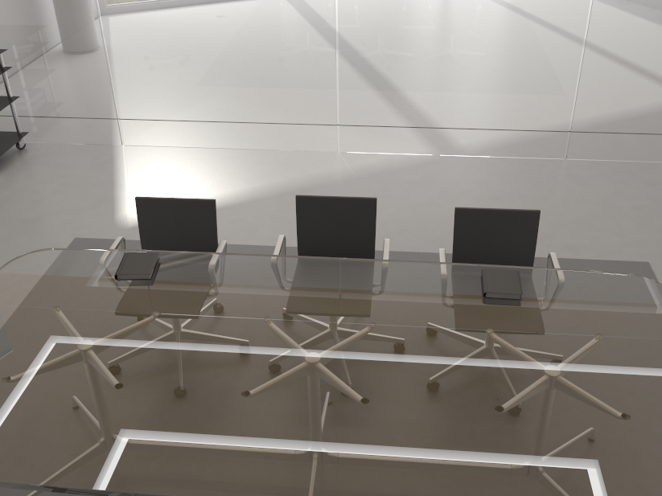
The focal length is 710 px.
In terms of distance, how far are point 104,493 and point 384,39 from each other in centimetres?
414

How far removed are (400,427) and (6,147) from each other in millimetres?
4716

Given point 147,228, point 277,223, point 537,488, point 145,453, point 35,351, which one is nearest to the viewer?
point 537,488

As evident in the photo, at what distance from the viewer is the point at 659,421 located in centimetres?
243

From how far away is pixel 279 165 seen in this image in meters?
5.82

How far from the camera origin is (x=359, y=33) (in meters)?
5.45

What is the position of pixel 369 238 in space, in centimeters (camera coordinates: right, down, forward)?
(20, -5, 373)

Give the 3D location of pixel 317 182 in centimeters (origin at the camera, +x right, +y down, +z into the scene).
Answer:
(-11, -51, 555)

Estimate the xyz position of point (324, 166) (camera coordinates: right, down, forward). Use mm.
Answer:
(-52, -669, 5793)

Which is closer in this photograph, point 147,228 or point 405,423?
point 405,423

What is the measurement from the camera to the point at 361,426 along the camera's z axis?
2444 mm

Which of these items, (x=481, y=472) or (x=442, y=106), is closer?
(x=481, y=472)

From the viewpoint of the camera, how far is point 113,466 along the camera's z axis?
91.4 inches

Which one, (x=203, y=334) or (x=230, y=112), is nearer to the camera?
(x=203, y=334)

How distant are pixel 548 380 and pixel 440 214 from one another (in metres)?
2.59

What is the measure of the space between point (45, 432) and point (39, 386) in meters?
0.25

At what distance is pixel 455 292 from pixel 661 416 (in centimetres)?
95

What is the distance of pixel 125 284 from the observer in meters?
3.18

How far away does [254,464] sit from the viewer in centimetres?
232

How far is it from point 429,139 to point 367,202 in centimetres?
239

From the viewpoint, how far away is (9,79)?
5976 millimetres

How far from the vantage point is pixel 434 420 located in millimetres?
2456

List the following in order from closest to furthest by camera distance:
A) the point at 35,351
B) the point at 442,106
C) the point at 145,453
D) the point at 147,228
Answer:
1. the point at 145,453
2. the point at 35,351
3. the point at 147,228
4. the point at 442,106
